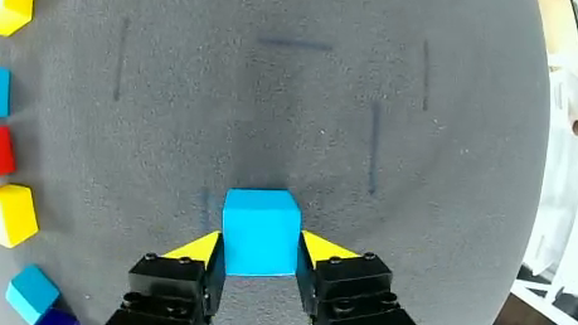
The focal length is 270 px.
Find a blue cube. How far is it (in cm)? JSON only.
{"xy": [260, 217], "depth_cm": 9.4}
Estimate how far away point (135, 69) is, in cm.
11.6
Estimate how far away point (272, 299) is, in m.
0.131
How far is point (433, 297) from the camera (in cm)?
14.3
